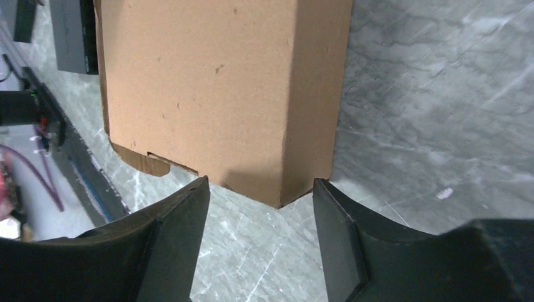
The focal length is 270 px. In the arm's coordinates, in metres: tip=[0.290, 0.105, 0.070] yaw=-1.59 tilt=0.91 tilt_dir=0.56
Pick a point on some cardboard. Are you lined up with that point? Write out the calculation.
Cardboard: pixel (221, 69)
Where the gripper would land if lowered straight down: (261, 183)
Gap right in the picture ≈ -0.018 m
Gap up in the picture ≈ 0.061 m
Picture right, in the arm's axes = (cos(yaw), sin(yaw)) = (cos(-1.59), sin(-1.59)) = (-0.019, -1.000)
Picture up, in the arm's axes = (-sin(yaw), cos(yaw)) = (1.000, -0.019)
Move = gap right × picture right + gap up × picture up = -0.018 × (-0.019, -1.000) + 0.061 × (1.000, -0.019) = (0.061, 0.017) m
Goal = tip + move = (0.290, 0.105) + (0.061, 0.017) = (0.351, 0.122) m
Length of the move = √(0.061² + 0.017²) = 0.063 m
Lined up (within 0.02 m)? 0.063 ≥ 0.02, so no
